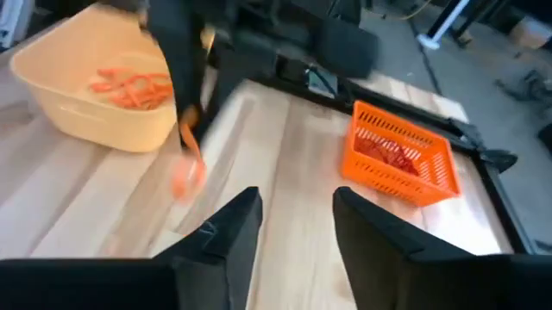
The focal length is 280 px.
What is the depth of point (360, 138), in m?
0.437
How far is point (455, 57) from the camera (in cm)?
336.3
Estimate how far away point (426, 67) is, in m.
2.905
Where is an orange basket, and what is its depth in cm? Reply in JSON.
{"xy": [380, 129], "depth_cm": 42.9}
